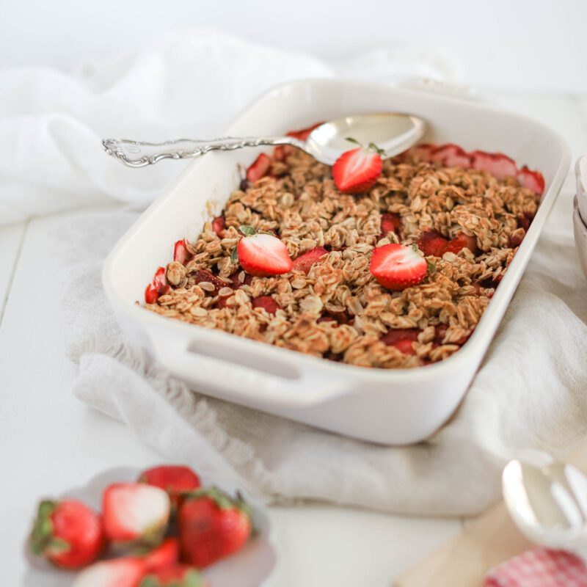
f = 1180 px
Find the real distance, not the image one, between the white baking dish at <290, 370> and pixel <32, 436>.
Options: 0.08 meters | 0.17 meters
0.17 meters
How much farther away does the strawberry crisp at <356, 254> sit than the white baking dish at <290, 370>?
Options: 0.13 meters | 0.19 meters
0.13 meters
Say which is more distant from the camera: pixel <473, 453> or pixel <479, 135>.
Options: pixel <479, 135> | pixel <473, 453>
pixel <479, 135>
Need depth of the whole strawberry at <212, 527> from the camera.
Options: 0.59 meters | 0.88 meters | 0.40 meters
0.59 meters
